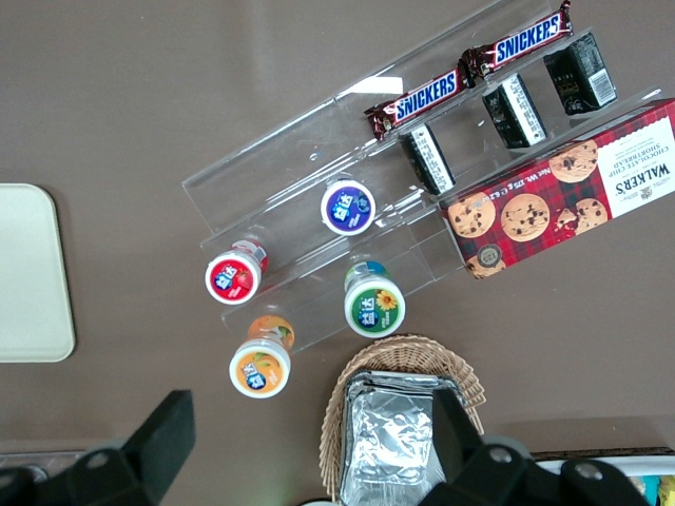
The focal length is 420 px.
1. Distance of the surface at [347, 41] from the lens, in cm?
53.2 cm.
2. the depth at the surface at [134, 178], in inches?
22.1 in.
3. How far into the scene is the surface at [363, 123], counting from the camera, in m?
0.550 m.
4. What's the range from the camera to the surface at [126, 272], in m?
0.590 m.
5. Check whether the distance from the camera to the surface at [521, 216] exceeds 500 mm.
No.
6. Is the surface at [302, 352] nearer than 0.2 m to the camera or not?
No.
